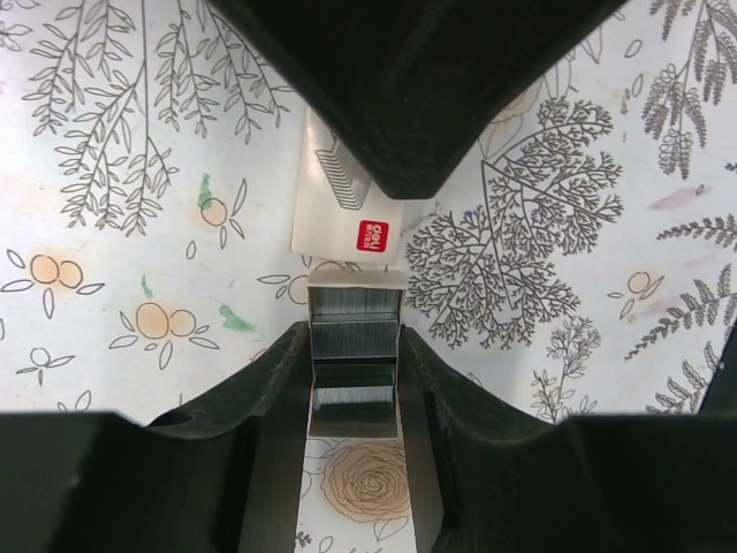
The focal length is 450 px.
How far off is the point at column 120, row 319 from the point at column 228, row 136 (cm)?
7.0 cm

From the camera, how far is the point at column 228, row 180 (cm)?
13.6 cm

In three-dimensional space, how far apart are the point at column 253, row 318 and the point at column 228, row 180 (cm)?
4.5 cm

